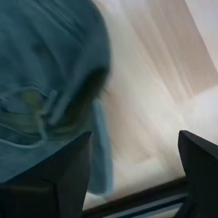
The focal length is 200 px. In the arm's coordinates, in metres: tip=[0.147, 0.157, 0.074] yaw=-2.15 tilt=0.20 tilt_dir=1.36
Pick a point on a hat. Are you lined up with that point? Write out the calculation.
Hat: at (8, 79)
Going straight down, the gripper lands at: (149, 92)
Offset right in the image ≈ -0.129 m
Offset up in the image ≈ 0.010 m
Image right, in the arm's axes = (cos(yaw), sin(yaw)) = (cos(-2.15), sin(-2.15)) = (-0.547, -0.837)
Image up, in the arm's axes = (-sin(yaw), cos(yaw)) = (0.837, -0.547)
Move = offset right * image right + offset up * image up = -0.129 * (-0.547, -0.837) + 0.010 * (0.837, -0.547) = (0.079, 0.103) m
Target = tip + move = (0.147, 0.157) + (0.079, 0.103) = (0.226, 0.260) m
Distance to move = sqrt(0.079^2 + 0.103^2) = 0.130 m
Lined up (within 0.02 m)? 0.130 >= 0.02, so no
